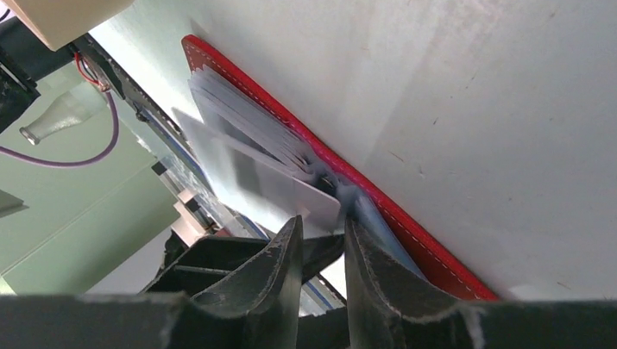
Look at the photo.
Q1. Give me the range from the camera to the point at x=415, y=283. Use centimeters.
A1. 8.1 cm

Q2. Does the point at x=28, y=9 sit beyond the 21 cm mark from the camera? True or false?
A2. false

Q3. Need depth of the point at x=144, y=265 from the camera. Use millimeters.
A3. 2080 mm

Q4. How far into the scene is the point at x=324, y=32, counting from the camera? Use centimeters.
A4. 8.6 cm

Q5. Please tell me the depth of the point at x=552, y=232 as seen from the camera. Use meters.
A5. 0.072 m

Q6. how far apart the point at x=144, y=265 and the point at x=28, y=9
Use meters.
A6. 2.197 m

